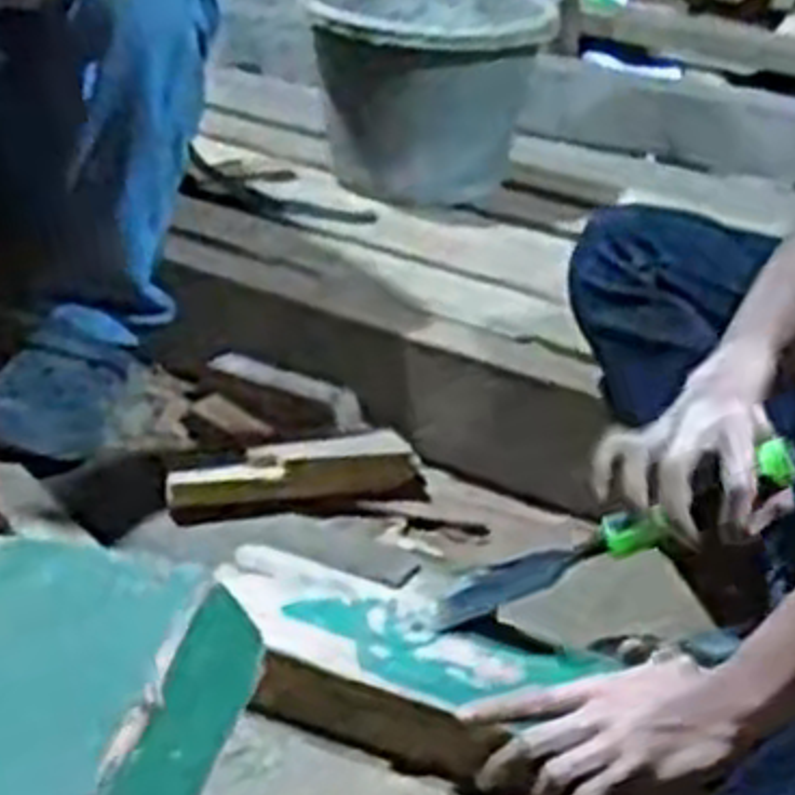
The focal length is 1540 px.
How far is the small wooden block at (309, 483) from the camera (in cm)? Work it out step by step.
Edges: (165, 494), (418, 458)
Physical span ≈ 23.1 cm
Span in pixels = √((418 - 165)² + (494 - 458)²) = 256 px
Distance from the camera = focal length × physical span / span in pixels = 1540 × 23.1 / 256 = 139.0 cm
